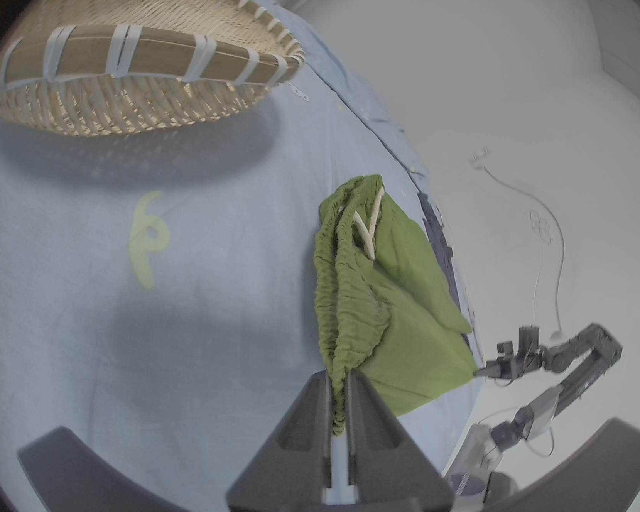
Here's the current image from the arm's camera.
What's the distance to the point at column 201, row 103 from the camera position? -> about 3.0 in
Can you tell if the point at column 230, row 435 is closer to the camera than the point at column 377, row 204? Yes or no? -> yes
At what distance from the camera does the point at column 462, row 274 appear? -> about 37.9 in
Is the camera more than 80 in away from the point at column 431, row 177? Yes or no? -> no
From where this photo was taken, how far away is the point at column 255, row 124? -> about 7.1 in
